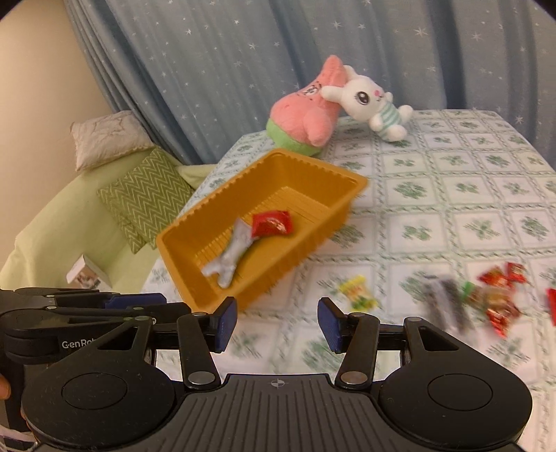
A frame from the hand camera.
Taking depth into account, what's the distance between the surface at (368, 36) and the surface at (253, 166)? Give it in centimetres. Around 56.5 centimetres.
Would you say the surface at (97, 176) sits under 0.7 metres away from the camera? No.
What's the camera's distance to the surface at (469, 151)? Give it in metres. Around 0.384 metres.
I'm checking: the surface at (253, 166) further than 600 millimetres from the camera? No.
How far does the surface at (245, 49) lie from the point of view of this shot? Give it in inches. Around 28.6 inches.
